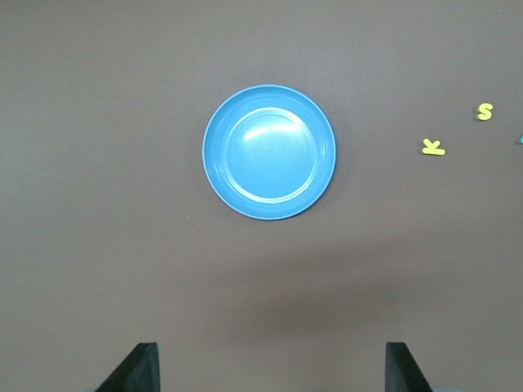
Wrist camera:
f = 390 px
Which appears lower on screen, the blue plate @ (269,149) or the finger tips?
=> The finger tips.
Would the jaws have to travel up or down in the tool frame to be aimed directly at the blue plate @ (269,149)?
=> Up.
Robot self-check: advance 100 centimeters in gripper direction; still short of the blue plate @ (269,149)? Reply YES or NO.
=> NO.
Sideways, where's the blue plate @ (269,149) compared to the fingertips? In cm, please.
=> Left 3.3 centimeters.
